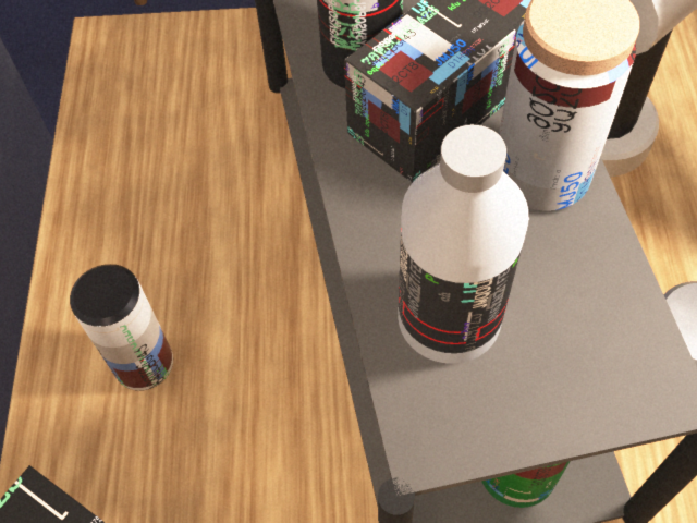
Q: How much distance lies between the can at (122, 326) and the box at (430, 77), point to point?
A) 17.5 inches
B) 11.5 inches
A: B
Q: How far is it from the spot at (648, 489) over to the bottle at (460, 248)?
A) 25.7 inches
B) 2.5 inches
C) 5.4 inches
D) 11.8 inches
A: D
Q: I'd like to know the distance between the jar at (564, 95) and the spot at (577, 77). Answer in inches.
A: 0.5 inches
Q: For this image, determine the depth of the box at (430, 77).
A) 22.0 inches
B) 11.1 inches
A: A
